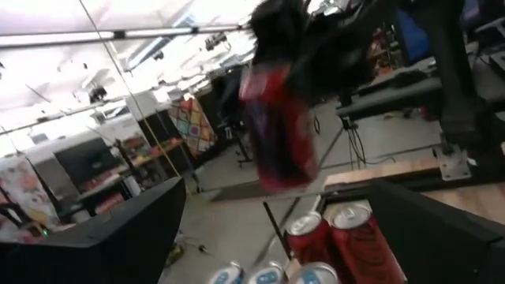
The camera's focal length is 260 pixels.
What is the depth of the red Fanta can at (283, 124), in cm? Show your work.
Real size ≈ 6.1 cm
Endpoints: (249, 132), (309, 119)
Apparent size = √((309 - 249)² + (132 - 119)²) = 61 px
Distance = focal length · real size / apparent size = 260 · 6.1 / 61 = 26.0 cm
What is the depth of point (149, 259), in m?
0.078
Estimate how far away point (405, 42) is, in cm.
78.0
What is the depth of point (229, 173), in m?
4.698
